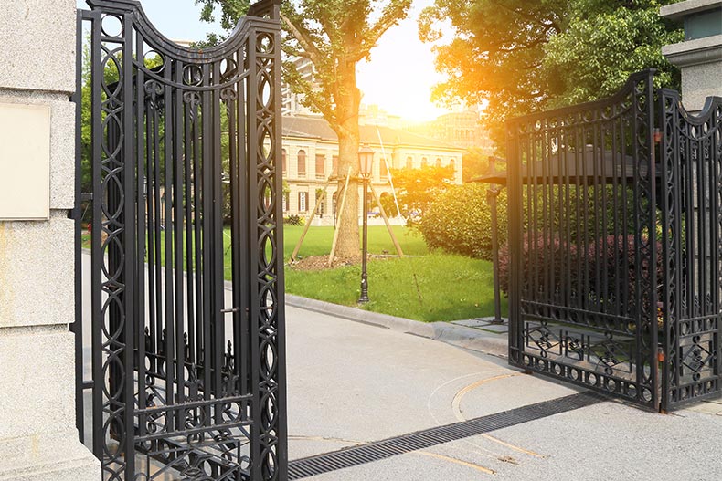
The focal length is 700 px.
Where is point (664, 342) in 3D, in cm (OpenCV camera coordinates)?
(272, 92, 627)

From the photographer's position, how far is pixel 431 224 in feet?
78.1

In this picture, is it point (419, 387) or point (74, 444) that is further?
point (419, 387)

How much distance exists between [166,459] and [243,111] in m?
2.35

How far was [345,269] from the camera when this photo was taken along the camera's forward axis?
18984 mm

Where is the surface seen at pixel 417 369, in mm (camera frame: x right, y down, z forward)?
(652, 1494, 8125)

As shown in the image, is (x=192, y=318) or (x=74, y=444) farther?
(x=192, y=318)

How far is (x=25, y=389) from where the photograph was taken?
3420 mm

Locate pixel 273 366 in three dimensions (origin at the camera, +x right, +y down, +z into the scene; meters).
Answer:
(-0.54, 0.78, 4.35)

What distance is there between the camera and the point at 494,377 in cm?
764

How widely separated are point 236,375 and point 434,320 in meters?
7.25

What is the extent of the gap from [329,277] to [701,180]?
11.8 m

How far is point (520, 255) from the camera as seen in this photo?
779cm

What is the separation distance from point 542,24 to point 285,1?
8626 mm

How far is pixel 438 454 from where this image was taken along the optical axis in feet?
16.7

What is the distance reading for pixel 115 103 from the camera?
3869mm

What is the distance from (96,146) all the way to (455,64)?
2202 cm

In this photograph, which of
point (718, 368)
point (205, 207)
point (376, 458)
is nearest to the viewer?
point (205, 207)

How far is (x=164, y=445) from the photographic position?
15.8ft

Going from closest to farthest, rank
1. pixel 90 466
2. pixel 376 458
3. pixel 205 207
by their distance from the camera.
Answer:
pixel 90 466, pixel 205 207, pixel 376 458

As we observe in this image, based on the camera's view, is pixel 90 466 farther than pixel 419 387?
No

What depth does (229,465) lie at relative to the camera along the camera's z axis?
4281mm

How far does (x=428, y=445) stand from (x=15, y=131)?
11.7 ft
